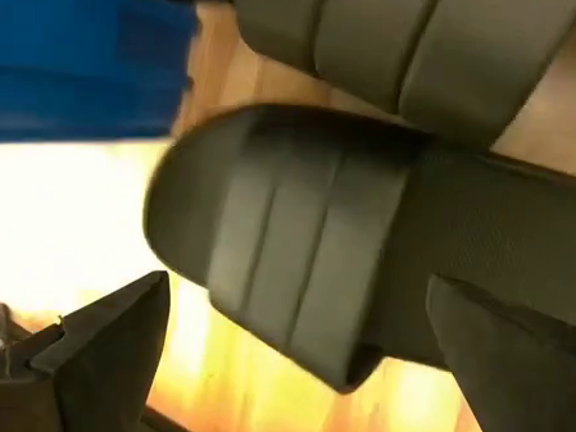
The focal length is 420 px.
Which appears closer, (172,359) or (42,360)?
(42,360)

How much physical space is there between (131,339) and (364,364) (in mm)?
150

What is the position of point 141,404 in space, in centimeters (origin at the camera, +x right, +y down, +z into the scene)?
(-3.2, 4.1, 8.7)

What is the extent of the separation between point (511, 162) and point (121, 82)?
190 mm

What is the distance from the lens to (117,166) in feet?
0.959

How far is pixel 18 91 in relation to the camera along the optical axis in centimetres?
16.2

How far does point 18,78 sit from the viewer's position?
0.523 feet

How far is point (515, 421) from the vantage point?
7.7 cm

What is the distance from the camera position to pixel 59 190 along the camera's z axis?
316mm

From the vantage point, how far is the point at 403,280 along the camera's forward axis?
194 mm

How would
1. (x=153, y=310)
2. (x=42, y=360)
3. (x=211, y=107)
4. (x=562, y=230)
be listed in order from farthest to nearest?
(x=211, y=107), (x=562, y=230), (x=153, y=310), (x=42, y=360)

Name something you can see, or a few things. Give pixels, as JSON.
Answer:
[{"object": "black slide", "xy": [285, 259]}]

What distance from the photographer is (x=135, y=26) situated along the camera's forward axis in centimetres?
20.1

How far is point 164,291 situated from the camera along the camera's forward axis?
10.1 centimetres

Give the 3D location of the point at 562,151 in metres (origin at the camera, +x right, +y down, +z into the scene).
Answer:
(0.117, -0.027, 0.183)

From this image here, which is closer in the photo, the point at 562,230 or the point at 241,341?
the point at 562,230

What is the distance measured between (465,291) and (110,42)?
7.33 inches

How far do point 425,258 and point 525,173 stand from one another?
0.178ft
